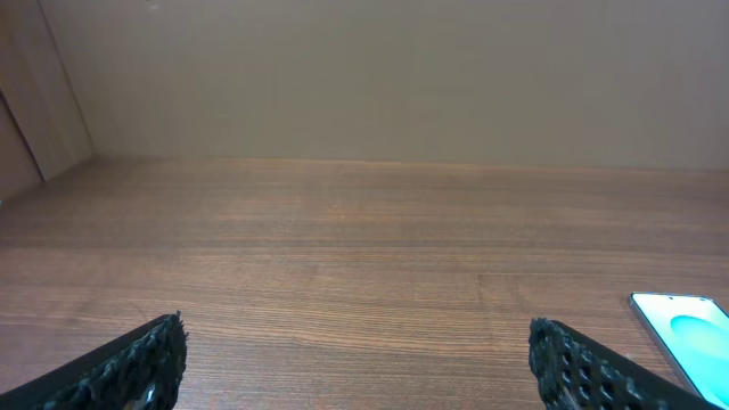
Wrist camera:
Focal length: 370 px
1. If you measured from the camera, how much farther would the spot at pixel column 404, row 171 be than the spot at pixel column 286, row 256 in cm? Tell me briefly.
Roughly 19.0 centimeters.
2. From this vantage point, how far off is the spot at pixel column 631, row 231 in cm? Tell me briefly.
Roughly 44.1 centimeters.
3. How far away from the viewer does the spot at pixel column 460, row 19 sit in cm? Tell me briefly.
51.5 centimeters.
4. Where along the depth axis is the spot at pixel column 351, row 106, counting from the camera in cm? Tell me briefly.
Roughly 59.2 centimeters from the viewpoint.
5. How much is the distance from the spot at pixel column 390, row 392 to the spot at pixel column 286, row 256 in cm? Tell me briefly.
Looks like 19.1 centimeters.
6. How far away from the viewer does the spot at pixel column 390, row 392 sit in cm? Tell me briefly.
Looks like 26.6 centimeters.
